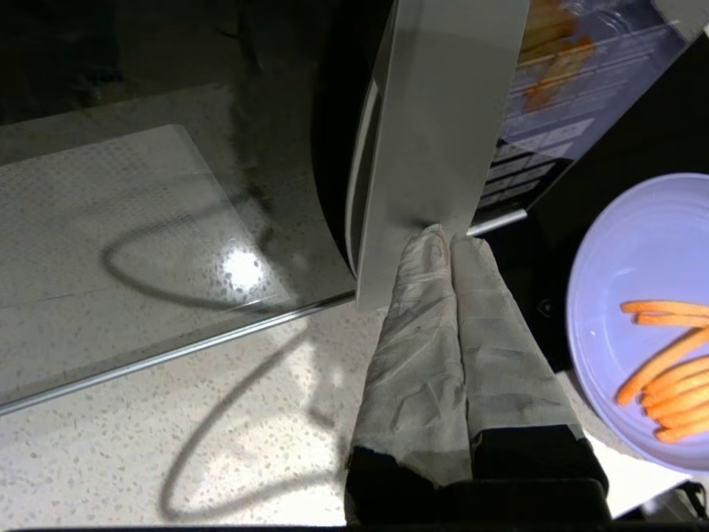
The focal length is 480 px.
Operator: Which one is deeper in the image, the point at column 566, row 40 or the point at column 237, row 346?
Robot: The point at column 237, row 346.
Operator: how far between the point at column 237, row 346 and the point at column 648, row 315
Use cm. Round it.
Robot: About 28 centimeters apart.
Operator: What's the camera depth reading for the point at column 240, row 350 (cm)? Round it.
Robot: Estimated at 33 centimeters.
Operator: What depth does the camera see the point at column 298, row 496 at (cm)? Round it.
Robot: That's 30 centimeters.
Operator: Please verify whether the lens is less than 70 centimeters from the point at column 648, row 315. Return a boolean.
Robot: True
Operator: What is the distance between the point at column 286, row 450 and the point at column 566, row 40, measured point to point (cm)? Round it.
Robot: Roughly 27 centimeters in a straight line.
